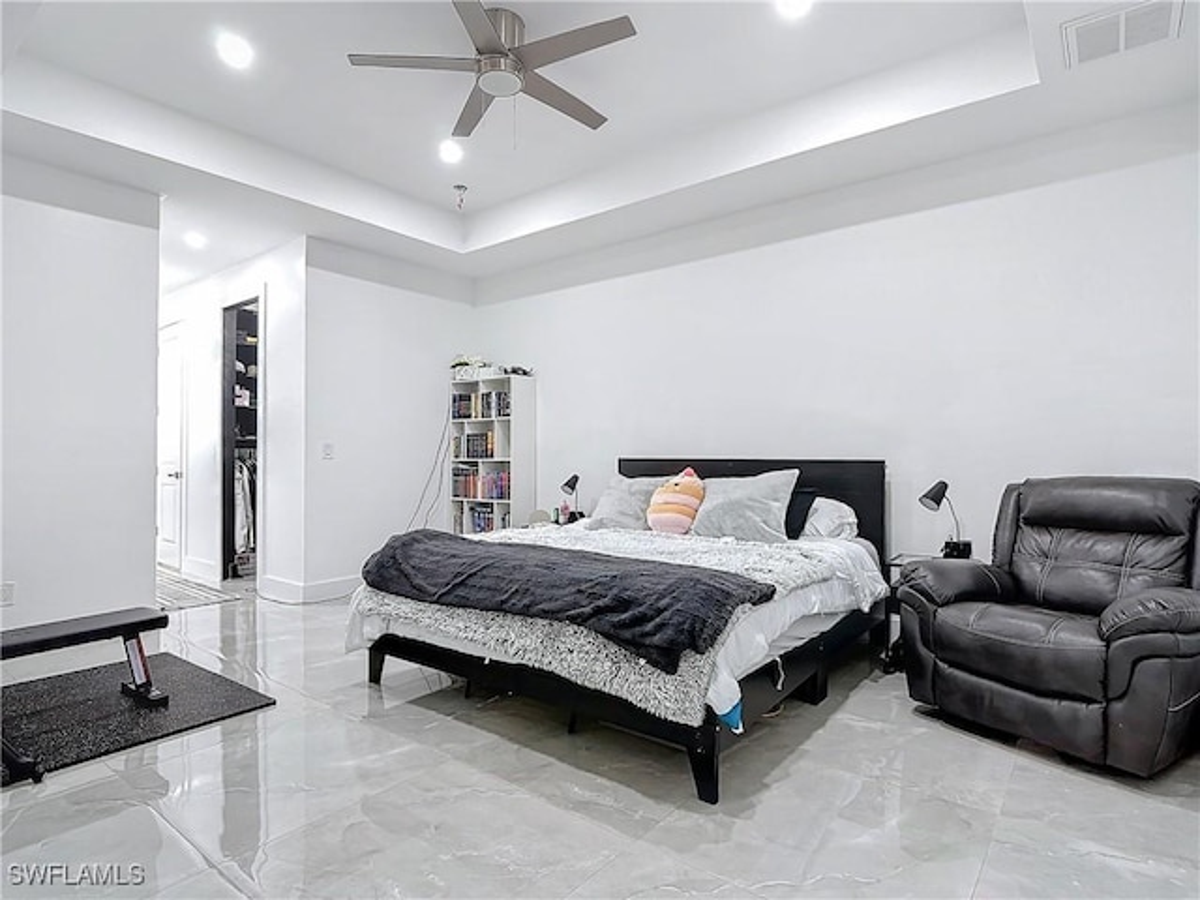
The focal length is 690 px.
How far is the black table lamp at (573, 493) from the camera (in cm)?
545.9
